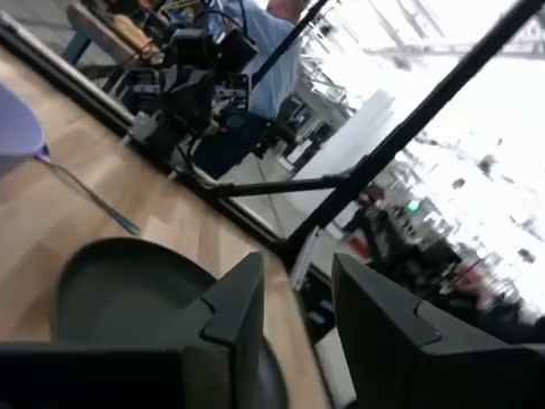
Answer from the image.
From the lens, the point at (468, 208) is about 4.068 m away.
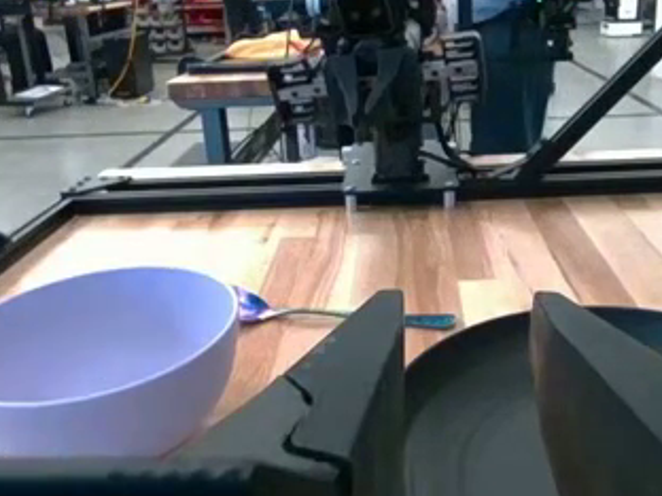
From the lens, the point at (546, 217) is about 0.697 m away.
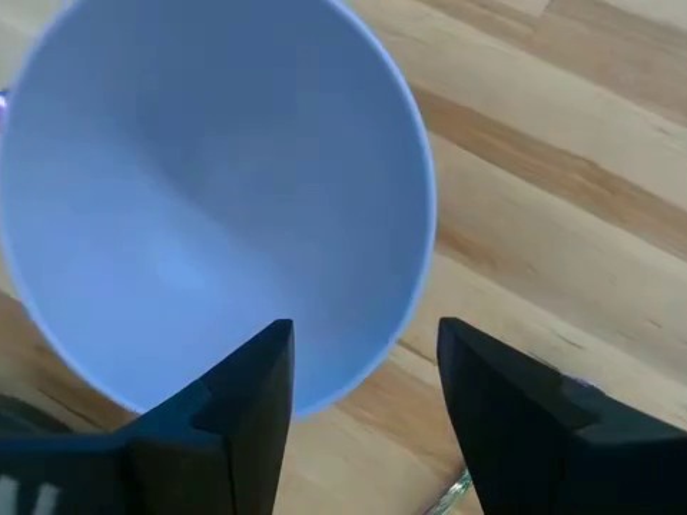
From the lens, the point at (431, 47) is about 0.191 m away.
